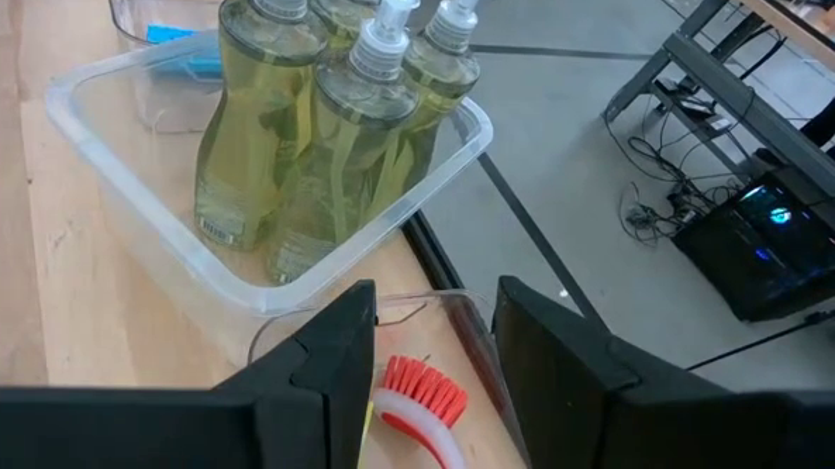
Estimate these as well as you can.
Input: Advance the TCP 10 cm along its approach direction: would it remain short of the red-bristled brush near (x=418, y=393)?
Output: yep
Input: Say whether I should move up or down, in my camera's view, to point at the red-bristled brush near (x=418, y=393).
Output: For the fingers to point right at the red-bristled brush near (x=418, y=393), the wrist-cam view says move down.
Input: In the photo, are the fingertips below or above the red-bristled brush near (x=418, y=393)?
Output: The fingertips appear above the red-bristled brush near (x=418, y=393) in the photo.
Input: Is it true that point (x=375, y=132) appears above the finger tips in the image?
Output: Yep.
